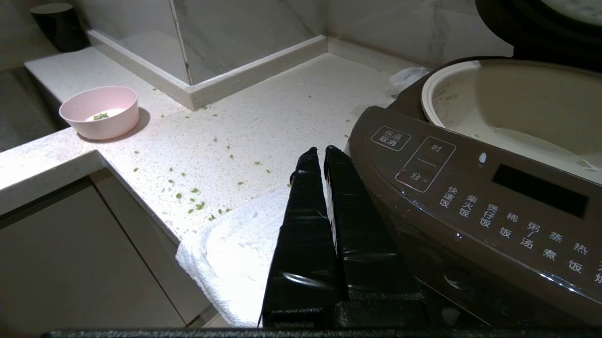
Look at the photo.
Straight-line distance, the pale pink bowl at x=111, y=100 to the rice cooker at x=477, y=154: 61.5 centimetres.
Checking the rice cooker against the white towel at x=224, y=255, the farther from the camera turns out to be the white towel.
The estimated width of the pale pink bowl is 12.0 centimetres.
